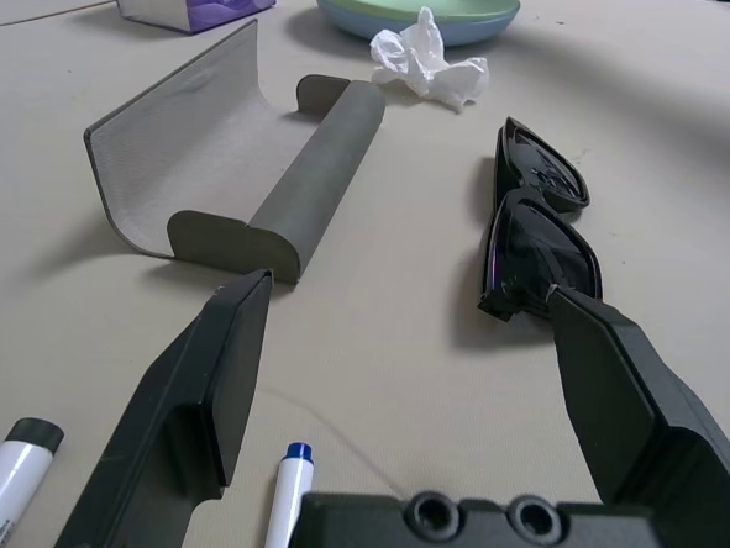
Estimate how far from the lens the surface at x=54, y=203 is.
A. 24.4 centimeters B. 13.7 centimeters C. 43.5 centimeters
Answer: A
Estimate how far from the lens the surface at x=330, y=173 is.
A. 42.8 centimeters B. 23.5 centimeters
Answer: B
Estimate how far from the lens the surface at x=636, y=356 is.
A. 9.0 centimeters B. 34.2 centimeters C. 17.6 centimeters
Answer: A
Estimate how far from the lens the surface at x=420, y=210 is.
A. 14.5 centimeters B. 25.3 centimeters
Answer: B
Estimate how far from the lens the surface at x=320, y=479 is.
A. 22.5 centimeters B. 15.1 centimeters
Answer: B
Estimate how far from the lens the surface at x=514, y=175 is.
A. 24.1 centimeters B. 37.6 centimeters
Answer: A
